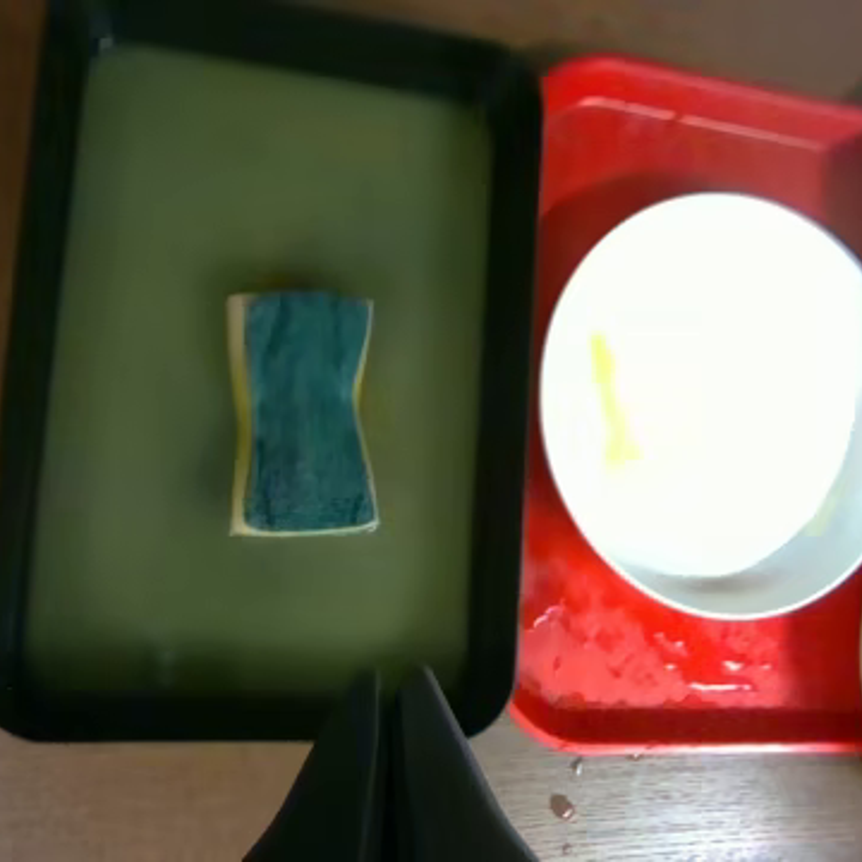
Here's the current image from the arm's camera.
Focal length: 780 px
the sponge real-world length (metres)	0.090
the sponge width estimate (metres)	0.044
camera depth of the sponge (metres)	0.287
